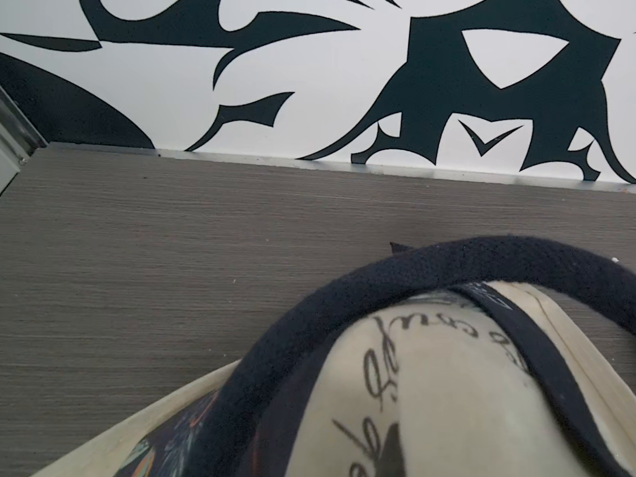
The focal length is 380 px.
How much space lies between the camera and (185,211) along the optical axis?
490 mm

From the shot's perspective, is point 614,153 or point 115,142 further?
point 115,142

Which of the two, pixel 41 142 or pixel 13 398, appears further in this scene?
pixel 41 142

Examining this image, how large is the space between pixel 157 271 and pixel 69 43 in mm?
252

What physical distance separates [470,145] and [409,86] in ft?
0.384

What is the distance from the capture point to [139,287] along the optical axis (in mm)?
439

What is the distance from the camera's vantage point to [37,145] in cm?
59.7

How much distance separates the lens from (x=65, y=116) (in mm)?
563

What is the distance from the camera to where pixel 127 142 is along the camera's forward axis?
0.577 metres

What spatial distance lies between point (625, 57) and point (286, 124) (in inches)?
16.08

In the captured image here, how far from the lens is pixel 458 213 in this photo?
1.490ft

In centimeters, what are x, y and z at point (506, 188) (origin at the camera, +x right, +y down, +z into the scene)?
(25.7, -6.3, 47.0)

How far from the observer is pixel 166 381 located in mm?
382

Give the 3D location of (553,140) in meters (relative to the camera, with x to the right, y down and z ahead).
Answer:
(0.314, -0.123, 0.445)

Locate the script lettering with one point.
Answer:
(375, 374)

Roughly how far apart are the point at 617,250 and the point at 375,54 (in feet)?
1.213

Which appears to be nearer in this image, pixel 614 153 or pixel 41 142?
pixel 614 153

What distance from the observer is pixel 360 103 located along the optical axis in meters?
0.463
